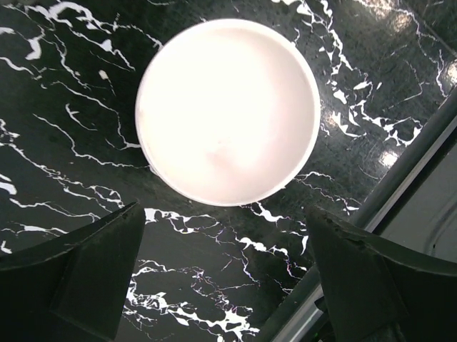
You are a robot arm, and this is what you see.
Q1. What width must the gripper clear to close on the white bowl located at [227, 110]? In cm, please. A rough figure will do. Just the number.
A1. 12

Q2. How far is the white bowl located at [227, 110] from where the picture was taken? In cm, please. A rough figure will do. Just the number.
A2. 22

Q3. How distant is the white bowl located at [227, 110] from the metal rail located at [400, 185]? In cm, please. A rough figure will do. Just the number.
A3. 19

